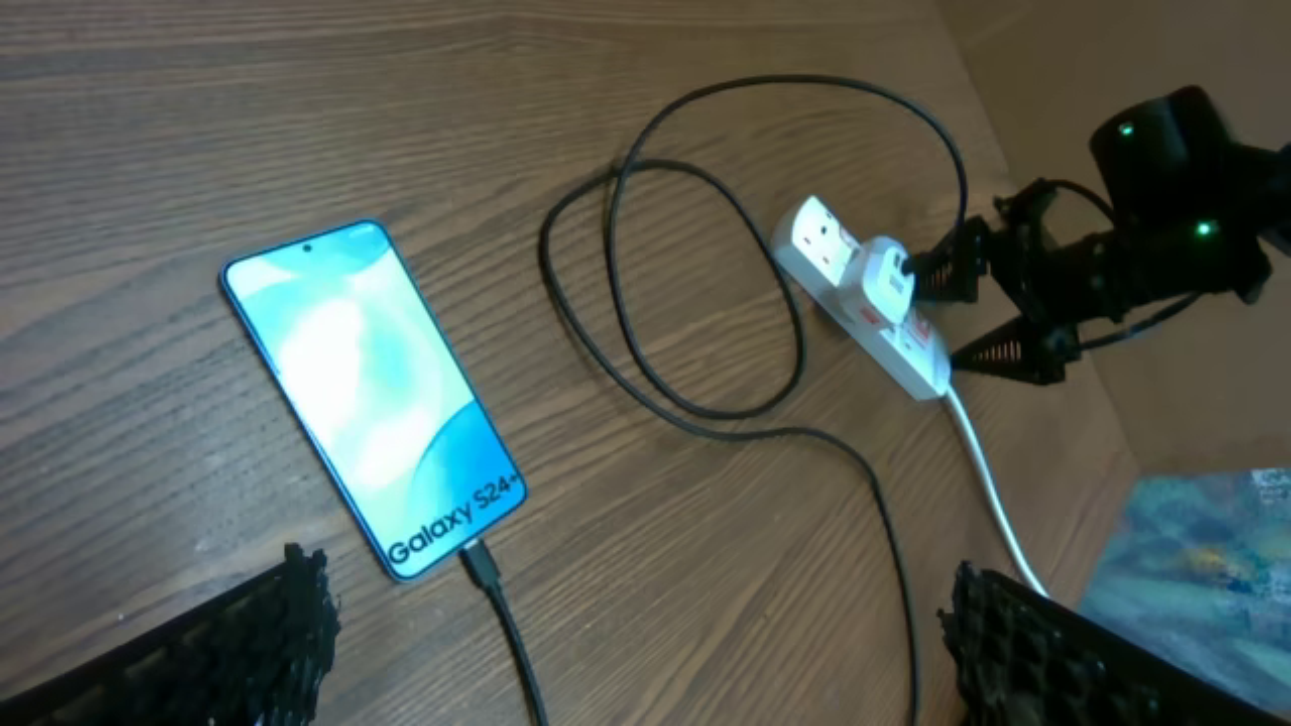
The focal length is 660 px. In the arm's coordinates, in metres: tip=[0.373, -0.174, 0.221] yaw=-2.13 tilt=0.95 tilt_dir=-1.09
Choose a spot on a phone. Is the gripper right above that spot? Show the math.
Phone: at (333, 311)
Going straight down, the gripper lands at: (323, 581)
Offset right in the picture ≈ -0.016 m
Offset up in the picture ≈ 0.115 m
Picture right, in the arm's axes = (cos(yaw), sin(yaw)) = (cos(-2.13), sin(-2.13)) = (-0.531, -0.848)
Picture up, in the arm's axes = (-sin(yaw), cos(yaw)) = (0.848, -0.531)
Move = offset right · picture right + offset up · picture up = -0.016 · (-0.531, -0.848) + 0.115 · (0.848, -0.531) = (0.106, -0.047) m
Goal = tip + move = (0.373, -0.174) + (0.106, -0.047) = (0.479, -0.221) m
Distance to move = √(0.106² + (-0.047)²) = 0.116 m
Lined up (within 0.02 m)? 0.116 ≥ 0.02, so no
